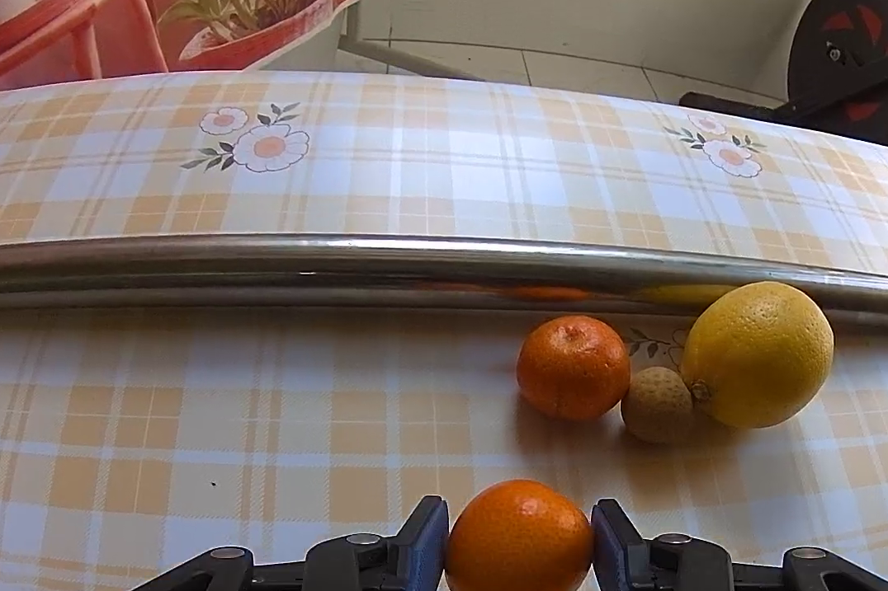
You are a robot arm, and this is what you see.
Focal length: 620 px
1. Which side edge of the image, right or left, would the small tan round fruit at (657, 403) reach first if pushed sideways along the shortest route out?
right
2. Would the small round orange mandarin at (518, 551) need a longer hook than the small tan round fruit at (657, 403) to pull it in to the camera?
no
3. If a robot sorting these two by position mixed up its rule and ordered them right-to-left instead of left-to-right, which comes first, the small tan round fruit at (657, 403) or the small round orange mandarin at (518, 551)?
the small tan round fruit
